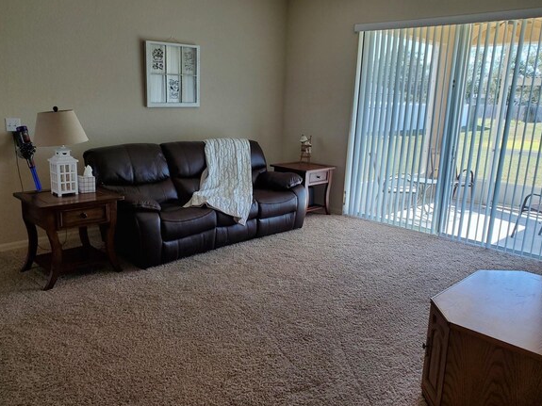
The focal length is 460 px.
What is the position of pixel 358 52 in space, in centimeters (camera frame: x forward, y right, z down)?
(513, 99, -170)

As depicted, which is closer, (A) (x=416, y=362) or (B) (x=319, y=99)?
(A) (x=416, y=362)

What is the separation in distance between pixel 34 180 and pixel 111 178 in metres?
0.60

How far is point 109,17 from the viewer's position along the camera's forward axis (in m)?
4.19

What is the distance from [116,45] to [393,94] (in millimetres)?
2860

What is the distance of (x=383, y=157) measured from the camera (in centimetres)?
508

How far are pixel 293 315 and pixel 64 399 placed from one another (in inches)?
56.3

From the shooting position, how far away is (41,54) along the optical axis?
3847 mm

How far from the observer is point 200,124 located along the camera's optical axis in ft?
16.9

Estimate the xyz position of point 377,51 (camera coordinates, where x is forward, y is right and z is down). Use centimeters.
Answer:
(499, 117, -166)

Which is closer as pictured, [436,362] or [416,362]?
[436,362]

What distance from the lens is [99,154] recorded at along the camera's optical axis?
394cm

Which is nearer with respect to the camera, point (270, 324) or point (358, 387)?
point (358, 387)

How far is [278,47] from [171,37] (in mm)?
1596

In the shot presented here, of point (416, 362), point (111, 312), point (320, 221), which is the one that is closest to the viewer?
point (416, 362)

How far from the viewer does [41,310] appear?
9.61 feet

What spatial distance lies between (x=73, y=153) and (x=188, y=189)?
3.58ft

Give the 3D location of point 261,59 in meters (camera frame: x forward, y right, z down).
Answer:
(5.62, -0.12, -1.77)

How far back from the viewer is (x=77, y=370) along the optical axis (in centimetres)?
232

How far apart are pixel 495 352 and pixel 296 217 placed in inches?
123

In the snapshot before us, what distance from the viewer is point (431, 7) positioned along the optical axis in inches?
176

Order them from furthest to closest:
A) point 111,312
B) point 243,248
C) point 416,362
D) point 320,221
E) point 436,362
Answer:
1. point 320,221
2. point 243,248
3. point 111,312
4. point 416,362
5. point 436,362

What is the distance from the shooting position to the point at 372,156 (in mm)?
5169
